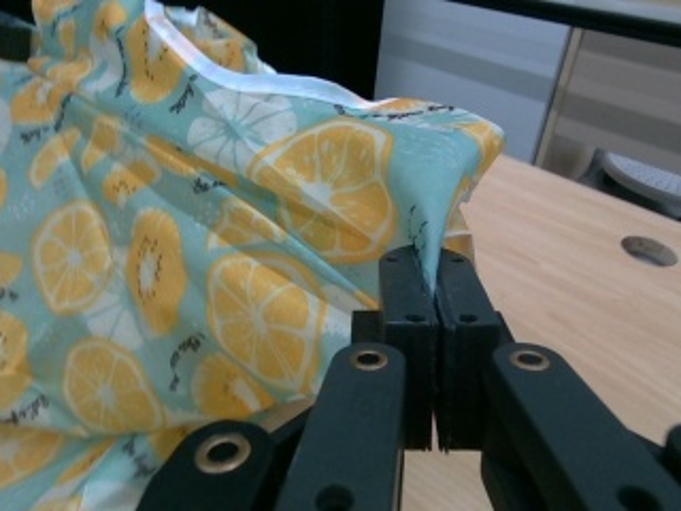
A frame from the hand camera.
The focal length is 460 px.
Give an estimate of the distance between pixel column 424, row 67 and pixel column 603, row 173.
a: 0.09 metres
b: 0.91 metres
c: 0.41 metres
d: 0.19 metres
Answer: b
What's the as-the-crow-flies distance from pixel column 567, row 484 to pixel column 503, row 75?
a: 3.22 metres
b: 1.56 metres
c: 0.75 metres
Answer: b
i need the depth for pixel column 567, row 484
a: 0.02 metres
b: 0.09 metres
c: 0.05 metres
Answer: c
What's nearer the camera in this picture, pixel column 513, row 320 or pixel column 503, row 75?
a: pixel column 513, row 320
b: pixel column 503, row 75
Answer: a
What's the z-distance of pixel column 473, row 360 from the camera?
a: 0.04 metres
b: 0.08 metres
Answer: b
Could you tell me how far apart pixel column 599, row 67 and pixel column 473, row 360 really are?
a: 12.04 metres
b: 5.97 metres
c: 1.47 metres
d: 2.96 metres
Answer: c
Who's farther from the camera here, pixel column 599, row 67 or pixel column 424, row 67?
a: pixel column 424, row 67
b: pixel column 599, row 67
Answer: a
